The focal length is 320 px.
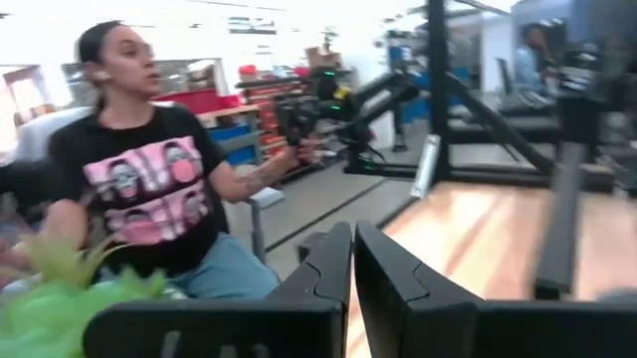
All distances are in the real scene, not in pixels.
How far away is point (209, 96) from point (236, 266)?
2438 millimetres

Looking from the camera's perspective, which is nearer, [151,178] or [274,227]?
[151,178]

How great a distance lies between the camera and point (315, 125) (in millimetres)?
867

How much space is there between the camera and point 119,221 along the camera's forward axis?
2.820 feet

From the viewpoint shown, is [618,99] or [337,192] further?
[337,192]

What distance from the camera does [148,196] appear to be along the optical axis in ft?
2.866

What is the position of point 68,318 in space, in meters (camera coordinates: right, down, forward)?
(-0.136, 0.073, 0.171)

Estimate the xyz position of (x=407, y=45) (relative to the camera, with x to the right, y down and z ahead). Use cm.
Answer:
(132.0, -211.4, 501.7)

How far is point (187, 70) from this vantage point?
3.758m

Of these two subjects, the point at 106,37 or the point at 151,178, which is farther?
the point at 151,178

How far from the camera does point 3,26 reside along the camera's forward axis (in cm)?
280.1

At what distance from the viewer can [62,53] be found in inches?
122.39

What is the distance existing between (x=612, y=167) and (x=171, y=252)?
1.065 m

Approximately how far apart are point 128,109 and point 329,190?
2709mm

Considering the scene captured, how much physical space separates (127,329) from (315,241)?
406 mm

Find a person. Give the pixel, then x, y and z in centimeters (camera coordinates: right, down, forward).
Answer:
(149, 189), at (-46.8, 2.3, 87.2)

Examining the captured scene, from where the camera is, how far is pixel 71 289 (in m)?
0.188

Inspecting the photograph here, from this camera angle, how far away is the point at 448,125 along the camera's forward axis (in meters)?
0.705
